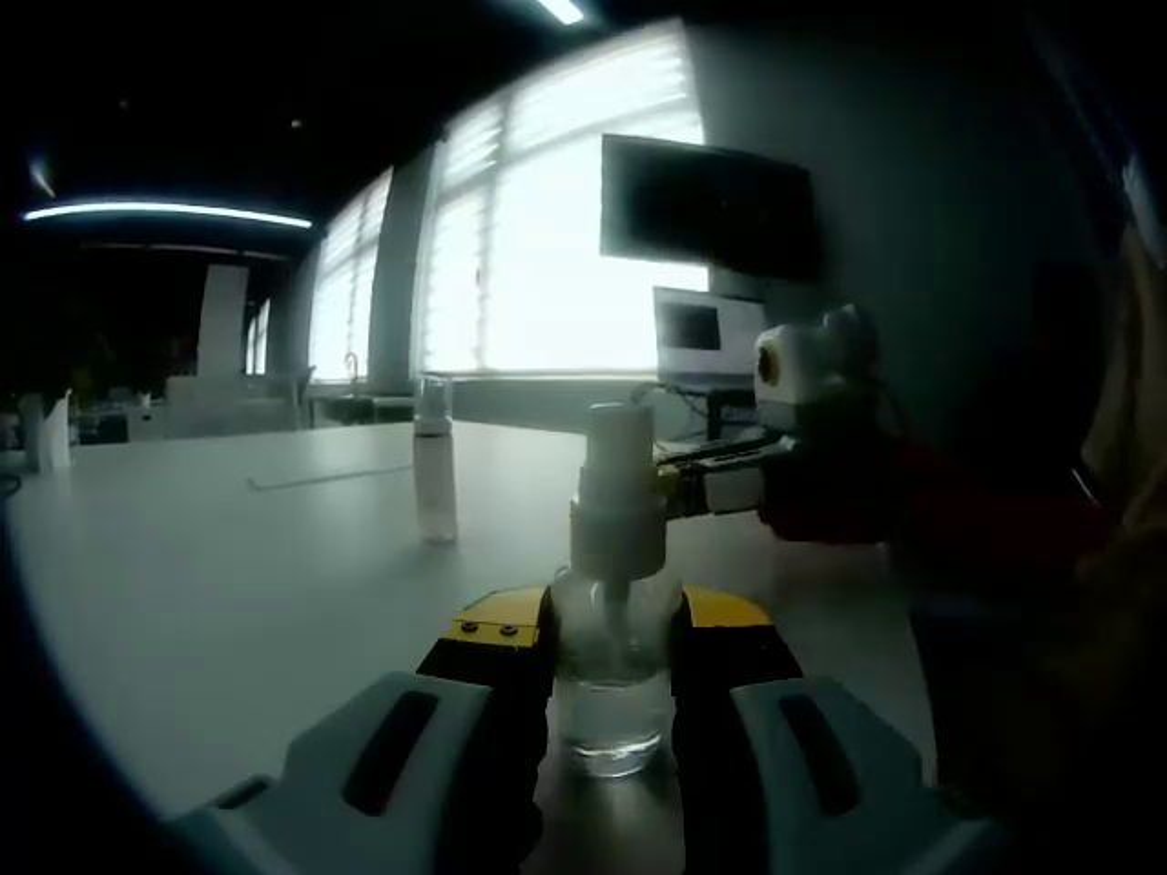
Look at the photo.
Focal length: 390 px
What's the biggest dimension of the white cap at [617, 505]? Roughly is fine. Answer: 4 centimetres
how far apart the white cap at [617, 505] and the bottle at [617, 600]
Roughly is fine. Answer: 2 centimetres
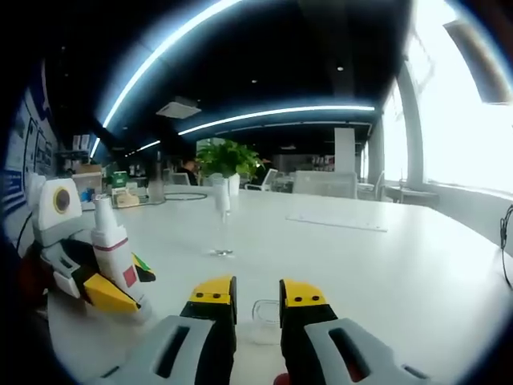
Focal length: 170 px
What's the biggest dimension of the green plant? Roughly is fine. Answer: 34 centimetres
